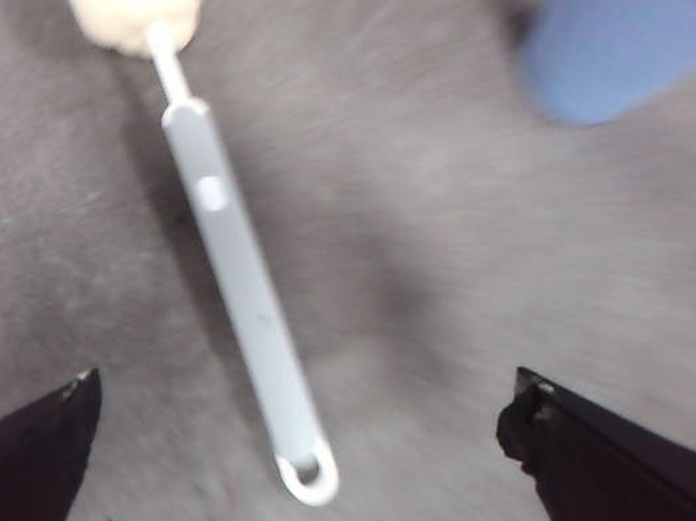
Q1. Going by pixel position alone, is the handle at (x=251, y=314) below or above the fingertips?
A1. Above.

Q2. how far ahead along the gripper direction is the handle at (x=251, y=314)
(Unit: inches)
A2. 4.4 in.

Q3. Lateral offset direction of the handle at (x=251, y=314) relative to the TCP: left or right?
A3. Left.

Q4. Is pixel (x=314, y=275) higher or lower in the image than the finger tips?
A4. Higher.

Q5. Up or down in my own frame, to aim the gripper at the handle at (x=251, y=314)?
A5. Down.

